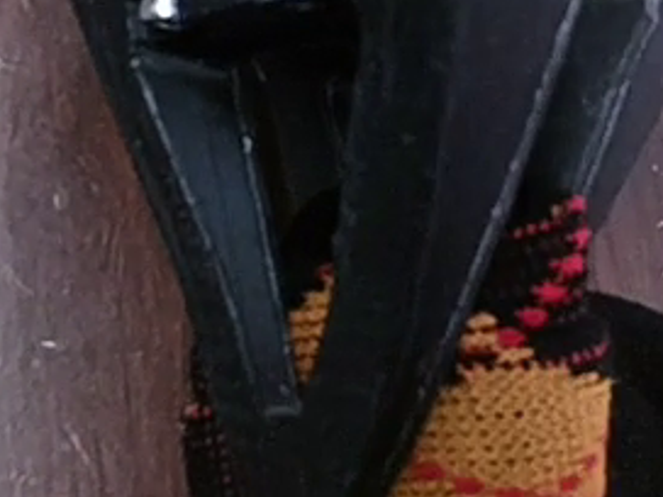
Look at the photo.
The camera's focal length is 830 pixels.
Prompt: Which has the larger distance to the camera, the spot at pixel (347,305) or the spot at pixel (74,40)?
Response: the spot at pixel (74,40)

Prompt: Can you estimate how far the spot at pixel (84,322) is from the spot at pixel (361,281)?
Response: approximately 62 mm

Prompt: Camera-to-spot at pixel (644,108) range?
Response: approximately 91 mm

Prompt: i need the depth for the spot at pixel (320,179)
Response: approximately 100 mm

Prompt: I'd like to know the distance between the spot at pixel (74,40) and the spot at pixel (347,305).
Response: approximately 84 mm

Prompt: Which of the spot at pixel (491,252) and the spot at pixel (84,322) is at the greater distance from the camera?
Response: the spot at pixel (84,322)

